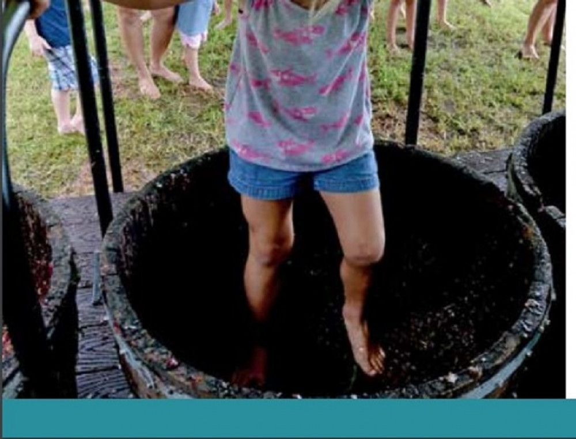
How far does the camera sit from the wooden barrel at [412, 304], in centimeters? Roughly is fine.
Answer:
312 cm
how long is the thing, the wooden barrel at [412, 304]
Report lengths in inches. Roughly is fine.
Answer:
36 in
